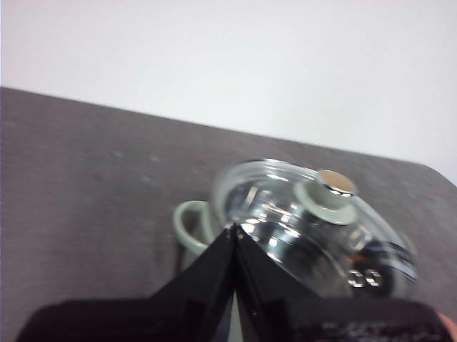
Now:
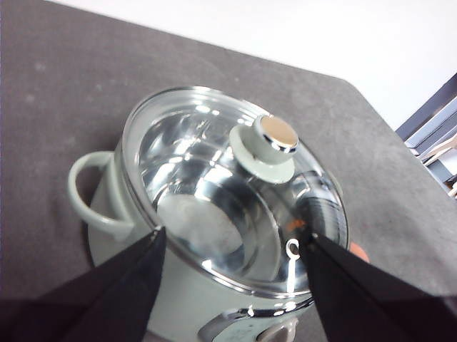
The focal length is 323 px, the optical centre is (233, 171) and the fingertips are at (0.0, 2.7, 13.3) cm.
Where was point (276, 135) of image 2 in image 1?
[336, 184]
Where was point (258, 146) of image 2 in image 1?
[320, 193]
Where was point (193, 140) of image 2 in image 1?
[266, 205]
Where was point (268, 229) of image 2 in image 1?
[337, 279]
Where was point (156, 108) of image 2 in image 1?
[237, 175]
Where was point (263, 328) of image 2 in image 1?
out of view
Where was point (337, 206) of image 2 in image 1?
[408, 259]
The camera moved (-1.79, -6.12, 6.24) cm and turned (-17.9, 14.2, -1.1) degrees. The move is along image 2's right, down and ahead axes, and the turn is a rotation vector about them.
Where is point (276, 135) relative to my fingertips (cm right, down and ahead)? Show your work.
Match in image 1: (336, 184)
Lens distortion: small
Without the rotation = (336, 184) rotated by (17.9, -14.2, 1.1) degrees = (255, 83)
Parallax in y = 83 - 135 = -52 px
Pixels from centre = 83 - 171 = -88 px
Depth = (focal length × move down - pixels from centre × move ahead) / parallax = (323 × (-6.12) - (-88) × 6.24) / (-52) = (-1976.76 - (-549.12)) / (-52) = -1427.64 / (-52) = 27.5 cm
Right of the camera = (x - centre x) × depth / focal length = (276 - 233) × 27.5 / 323 = 3.7 cm
Down from the camera = (y - centre y) × depth / focal length = (135 - 171) × 27.5 / 323 = -3.1 cm
From the fingertips = (right, down, depth) - fingertips = (3.7, -3.1, 27.5) - (0.0, 2.7, 13.3) = (3.7, -5.8, 14.2) cm
Between the fingers? no
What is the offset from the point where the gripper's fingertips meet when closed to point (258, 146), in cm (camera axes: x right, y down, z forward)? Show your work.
Match in image 1: (320, 193)
Lens distortion: small
Without the rotation = (320, 193) rotated by (17.9, -14.2, 1.1) degrees = (239, 92)
Parallax in y = 92 - 146 = -54 px
Pixels from centre = 92 - 171 = -79 px
Depth = (focal length × move down - pixels from centre × move ahead) / parallax = (323 × (-6.12) - (-79) × 6.24) / (-54) = (-1976.76 - (-492.96)) / (-54) = -1483.8 / (-54) = 27.5 cm
Right of the camera = (x - centre x) × depth / focal length = (258 - 233) × 27.5 / 323 = 2.1 cm
Down from the camera = (y - centre y) × depth / focal length = (146 - 171) × 27.5 / 323 = -2.1 cm
From the fingertips = (right, down, depth) - fingertips = (2.1, -2.1, 27.5) - (0.0, 2.7, 13.3) = (2.1, -4.8, 14.2) cm
Between the fingers? no
